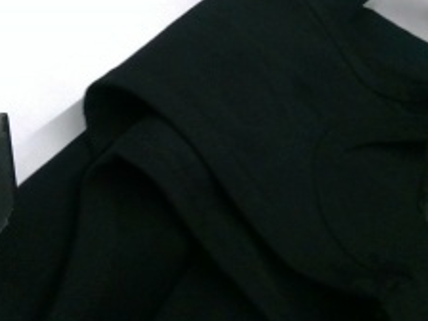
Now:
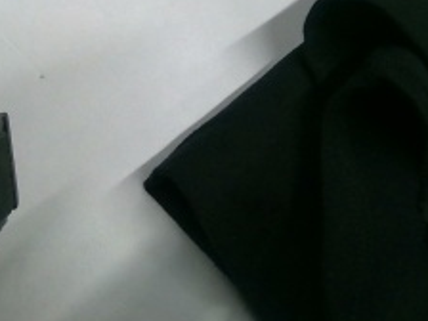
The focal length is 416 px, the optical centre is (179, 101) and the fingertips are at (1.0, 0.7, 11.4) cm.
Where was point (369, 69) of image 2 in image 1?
[114, 146]
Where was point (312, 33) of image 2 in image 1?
[91, 114]
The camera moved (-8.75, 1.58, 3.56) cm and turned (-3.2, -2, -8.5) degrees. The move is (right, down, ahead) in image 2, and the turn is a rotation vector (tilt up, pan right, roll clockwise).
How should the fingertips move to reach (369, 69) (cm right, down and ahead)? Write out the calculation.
Match in image 1: (114, 146)
Lens distortion: small
With the camera's turn undone = (114, 146) rotated by (3.2, 2, 8.5) degrees = (125, 114)
Disparity in x = 125 - 369 = -244 px
Pixels from centre = 125 - 179 = -54 px
Depth = (focal length * move right - pixels from centre * move ahead) / disparity = (416 * (-8.75) - (-54) * 3.56) / (-244) = (-3640 - (-192.24)) / (-244) = -3447.76 / (-244) = 14.1 cm
Right of the camera = (x - centre x) * depth / focal length = (369 - 179) * 14.1 / 416 = 6.4 cm
Down from the camera = (y - centre y) * depth / focal length = (69 - 101) * 14.1 / 416 = -1.1 cm
Offset = (right, down, depth) - fingertips = (6.4, -1.1, 14.1) - (1.0, 0.7, 11.4) = (5.4, -1.8, 2.7) cm
Is that point where the fingertips would close? no
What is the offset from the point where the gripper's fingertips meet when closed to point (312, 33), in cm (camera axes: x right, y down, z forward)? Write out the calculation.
Match in image 1: (91, 114)
Lens distortion: small
With the camera's turn undone = (91, 114) rotated by (3.2, 2, 8.5) degrees = (107, 79)
Disparity in x = 107 - 312 = -205 px
Pixels from centre = 107 - 179 = -72 px
Depth = (focal length * move right - pixels from centre * move ahead) / disparity = (416 * (-8.75) - (-72) * 3.56) / (-205) = (-3640 - (-256.32)) / (-205) = -3383.68 / (-205) = 16.5 cm
Right of the camera = (x - centre x) * depth / focal length = (312 - 179) * 16.5 / 416 = 5.3 cm
Down from the camera = (y - centre y) * depth / focal length = (33 - 101) * 16.5 / 416 = -2.7 cm
Offset = (right, down, depth) - fingertips = (5.3, -2.7, 16.5) - (1.0, 0.7, 11.4) = (4.3, -3.4, 5.1) cm
Is that point where the fingertips would close? no
